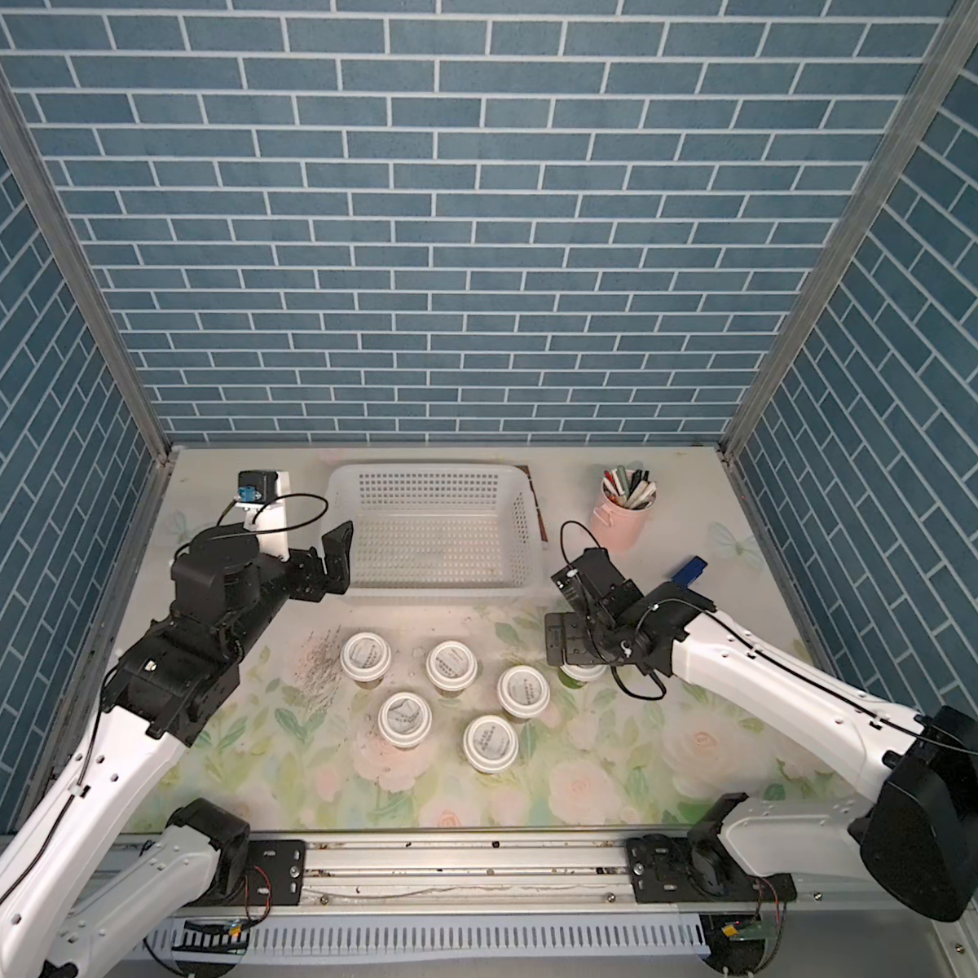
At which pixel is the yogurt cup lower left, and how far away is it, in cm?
(405, 720), 81.6 cm
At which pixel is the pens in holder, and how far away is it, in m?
(632, 490), 1.034 m
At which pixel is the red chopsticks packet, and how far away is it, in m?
(536, 496), 1.137 m
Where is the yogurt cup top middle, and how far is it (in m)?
(451, 667), 0.863 m
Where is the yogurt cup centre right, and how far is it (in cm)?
(523, 693), 84.2 cm
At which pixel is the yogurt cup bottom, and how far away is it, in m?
(490, 743), 0.793 m
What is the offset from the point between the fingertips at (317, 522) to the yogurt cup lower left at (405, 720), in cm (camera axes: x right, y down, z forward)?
10.0, 27.3, 11.0
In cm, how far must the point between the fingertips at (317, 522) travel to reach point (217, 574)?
23.2
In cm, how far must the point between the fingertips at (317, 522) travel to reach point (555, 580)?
28.4
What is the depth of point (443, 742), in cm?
86.1
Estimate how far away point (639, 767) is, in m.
0.839
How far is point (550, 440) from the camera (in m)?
1.272
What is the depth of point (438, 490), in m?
1.081
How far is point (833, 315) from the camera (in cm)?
97.9
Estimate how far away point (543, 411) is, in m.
1.206
